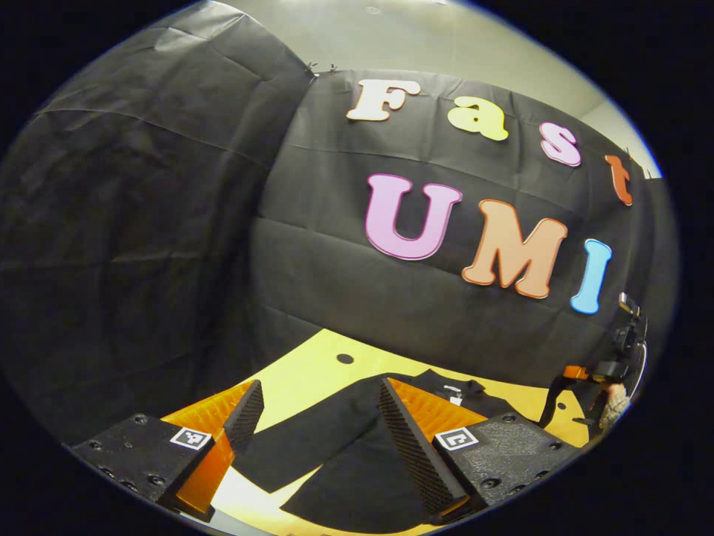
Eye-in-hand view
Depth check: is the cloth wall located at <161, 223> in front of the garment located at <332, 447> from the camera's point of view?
no
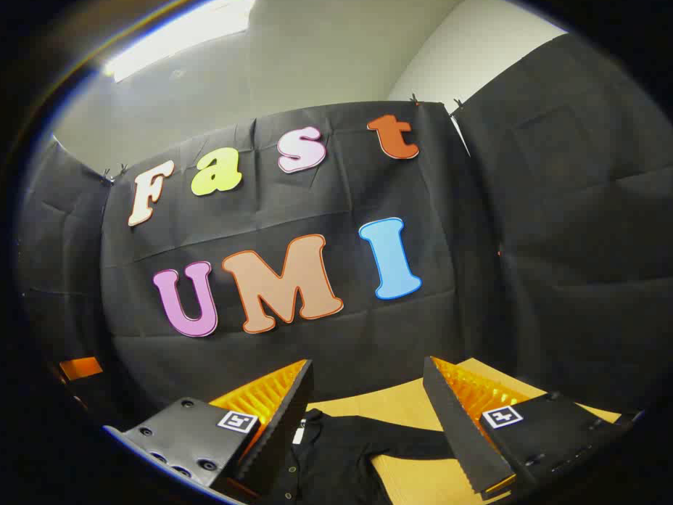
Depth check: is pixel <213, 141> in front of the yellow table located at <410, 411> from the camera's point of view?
no
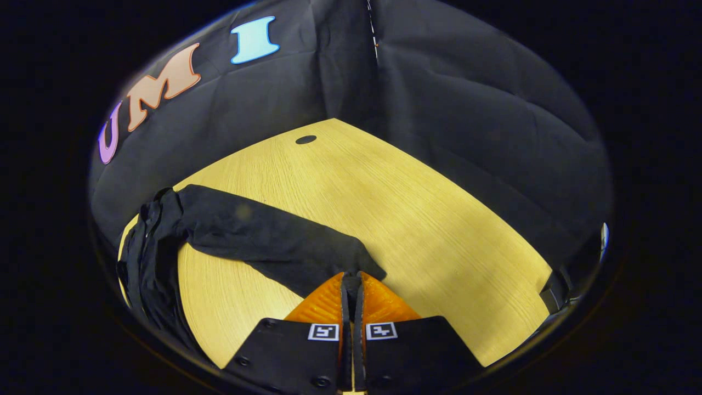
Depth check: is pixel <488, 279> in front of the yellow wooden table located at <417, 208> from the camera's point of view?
yes
